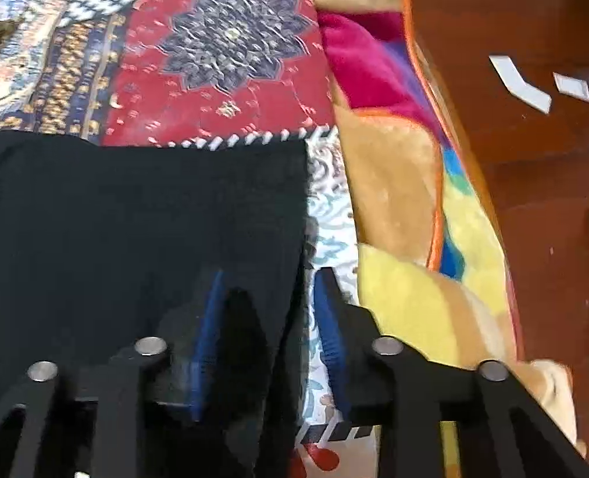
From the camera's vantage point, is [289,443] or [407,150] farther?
[407,150]

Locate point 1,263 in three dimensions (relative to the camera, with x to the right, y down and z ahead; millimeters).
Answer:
(-150, 18, 141)

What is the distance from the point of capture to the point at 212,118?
21.6cm

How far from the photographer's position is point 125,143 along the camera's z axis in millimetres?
215

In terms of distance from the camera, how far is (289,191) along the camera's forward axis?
0.167m

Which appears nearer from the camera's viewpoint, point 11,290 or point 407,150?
point 11,290

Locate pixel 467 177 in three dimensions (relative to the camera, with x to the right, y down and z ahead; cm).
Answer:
(16.2, -5.2, 30.3)

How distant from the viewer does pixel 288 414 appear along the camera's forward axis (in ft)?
0.416

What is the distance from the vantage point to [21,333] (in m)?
0.129

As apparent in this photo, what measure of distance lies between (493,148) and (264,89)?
74.4 cm

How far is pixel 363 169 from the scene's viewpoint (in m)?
0.202

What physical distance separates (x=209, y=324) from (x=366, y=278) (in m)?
0.088

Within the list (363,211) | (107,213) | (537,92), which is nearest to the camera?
(107,213)

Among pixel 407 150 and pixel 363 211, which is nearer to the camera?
pixel 363 211

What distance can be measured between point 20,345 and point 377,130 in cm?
23.8

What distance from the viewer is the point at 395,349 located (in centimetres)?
7.8

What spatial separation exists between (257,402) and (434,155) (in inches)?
7.85

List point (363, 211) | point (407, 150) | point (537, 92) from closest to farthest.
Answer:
point (363, 211)
point (407, 150)
point (537, 92)

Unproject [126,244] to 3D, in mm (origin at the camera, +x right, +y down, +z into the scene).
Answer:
(-73, 4, 146)

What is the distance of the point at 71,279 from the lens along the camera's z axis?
139 millimetres

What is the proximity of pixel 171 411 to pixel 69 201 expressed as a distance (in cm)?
13.6

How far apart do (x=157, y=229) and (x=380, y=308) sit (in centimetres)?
10.3

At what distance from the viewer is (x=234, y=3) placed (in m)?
0.247
